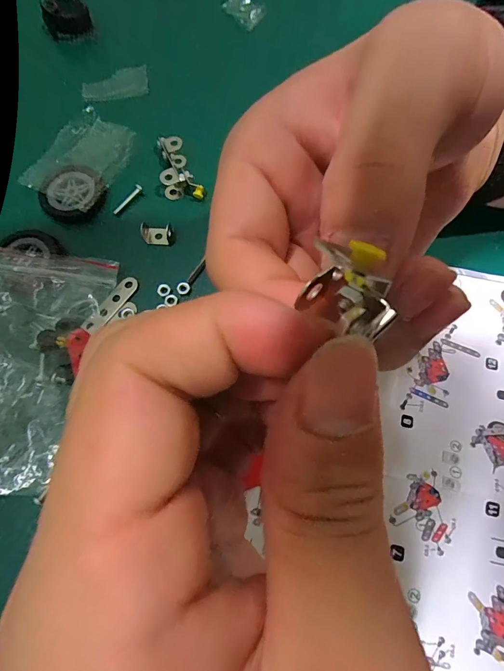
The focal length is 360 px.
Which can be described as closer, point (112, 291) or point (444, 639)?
point (444, 639)

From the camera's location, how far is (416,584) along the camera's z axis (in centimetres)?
15.6

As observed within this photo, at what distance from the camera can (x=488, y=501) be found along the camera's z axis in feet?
0.539

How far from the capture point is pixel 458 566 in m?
0.158

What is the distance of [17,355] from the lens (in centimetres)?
17.6

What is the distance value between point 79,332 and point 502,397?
216 mm

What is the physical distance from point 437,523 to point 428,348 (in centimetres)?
8.2

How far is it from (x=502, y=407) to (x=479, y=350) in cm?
3.0

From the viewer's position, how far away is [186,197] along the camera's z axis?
0.219m

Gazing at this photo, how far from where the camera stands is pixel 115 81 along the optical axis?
0.795 ft

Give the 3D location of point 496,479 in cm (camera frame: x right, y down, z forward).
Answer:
(11.3, 6.7, 16.9)

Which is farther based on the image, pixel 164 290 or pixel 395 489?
pixel 164 290

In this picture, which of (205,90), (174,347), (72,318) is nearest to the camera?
(174,347)

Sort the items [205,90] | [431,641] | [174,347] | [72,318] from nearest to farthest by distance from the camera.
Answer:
[174,347] < [431,641] < [72,318] < [205,90]

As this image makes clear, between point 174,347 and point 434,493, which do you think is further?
point 434,493

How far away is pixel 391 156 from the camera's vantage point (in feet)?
0.253

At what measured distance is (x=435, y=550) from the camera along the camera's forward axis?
159mm

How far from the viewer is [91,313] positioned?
193 millimetres

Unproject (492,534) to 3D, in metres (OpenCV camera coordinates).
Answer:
(0.106, 0.088, 0.162)

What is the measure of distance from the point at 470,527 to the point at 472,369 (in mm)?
74

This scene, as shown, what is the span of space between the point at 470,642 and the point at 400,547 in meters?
0.043

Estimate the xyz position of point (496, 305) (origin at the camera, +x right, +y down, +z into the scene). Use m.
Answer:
(0.131, -0.016, 0.196)

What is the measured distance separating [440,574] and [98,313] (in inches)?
7.96
